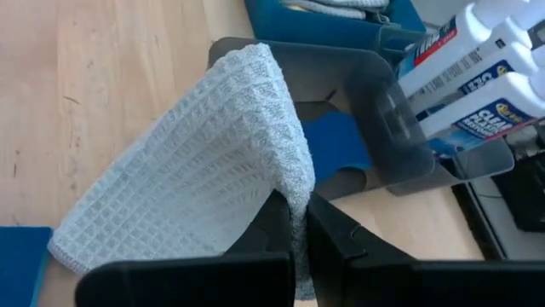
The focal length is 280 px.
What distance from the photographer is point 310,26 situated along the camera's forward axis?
31.0 centimetres

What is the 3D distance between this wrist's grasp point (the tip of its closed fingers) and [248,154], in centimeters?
2.8

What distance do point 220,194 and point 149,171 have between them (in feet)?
0.143

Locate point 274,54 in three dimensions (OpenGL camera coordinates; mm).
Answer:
(1, 89, -241)

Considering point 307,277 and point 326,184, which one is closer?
point 307,277

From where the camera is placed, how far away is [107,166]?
0.216 metres

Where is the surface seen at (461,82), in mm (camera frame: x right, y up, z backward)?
(207, 81, -301)

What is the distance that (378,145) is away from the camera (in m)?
0.308

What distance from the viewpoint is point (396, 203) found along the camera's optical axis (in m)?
0.329

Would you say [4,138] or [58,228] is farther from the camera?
[4,138]

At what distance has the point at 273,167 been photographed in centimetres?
9.8

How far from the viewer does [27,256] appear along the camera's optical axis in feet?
0.549

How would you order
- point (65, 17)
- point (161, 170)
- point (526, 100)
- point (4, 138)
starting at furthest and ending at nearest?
point (65, 17)
point (526, 100)
point (4, 138)
point (161, 170)

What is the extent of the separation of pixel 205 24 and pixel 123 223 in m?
0.247

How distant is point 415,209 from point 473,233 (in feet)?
0.330

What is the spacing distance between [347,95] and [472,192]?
22.1 centimetres

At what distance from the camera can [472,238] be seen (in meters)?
0.359

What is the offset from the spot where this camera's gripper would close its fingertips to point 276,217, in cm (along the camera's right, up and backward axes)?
(-1.0, 0.1, 2.9)

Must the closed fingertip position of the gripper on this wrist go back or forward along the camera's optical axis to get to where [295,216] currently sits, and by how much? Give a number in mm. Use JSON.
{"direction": "back", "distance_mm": 19}

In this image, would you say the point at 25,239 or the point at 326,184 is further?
the point at 326,184

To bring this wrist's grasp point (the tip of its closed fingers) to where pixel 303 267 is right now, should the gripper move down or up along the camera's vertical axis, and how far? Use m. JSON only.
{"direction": "down", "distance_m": 0.018}

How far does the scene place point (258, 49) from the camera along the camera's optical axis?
107mm

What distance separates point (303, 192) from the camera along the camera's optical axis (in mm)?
94

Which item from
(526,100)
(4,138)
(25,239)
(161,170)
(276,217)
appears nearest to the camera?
(276,217)

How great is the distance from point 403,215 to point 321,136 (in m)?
0.141

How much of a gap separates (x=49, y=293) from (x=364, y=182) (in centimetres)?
28.9

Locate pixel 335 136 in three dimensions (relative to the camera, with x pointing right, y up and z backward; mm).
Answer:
(67, 21, -300)
